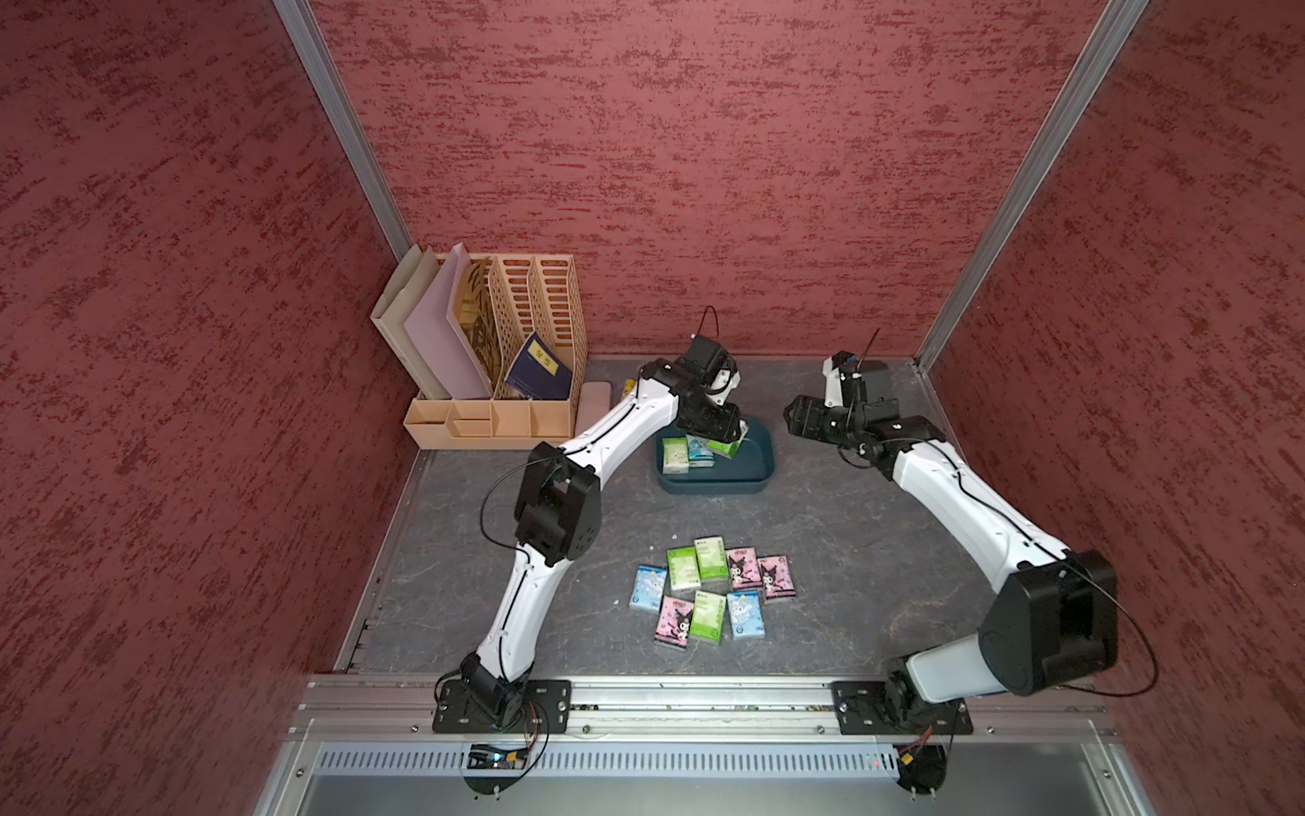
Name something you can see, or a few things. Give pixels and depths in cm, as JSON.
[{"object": "green tissue pack", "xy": [711, 553], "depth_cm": 88.4}, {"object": "pink folder", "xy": [451, 364], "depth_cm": 102.3}, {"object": "dark blue notebook", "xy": [540, 370], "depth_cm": 106.8}, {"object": "pink Kuromi pack", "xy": [775, 572], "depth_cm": 86.8}, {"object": "aluminium front rail", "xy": [620, 729], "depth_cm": 74.6}, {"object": "green tissue pack bottom", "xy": [708, 614], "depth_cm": 82.2}]
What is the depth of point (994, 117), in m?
0.840
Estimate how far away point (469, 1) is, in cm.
71.5
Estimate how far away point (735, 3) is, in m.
0.713
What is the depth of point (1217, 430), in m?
0.606
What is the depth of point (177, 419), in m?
0.562
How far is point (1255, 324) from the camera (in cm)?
56.6
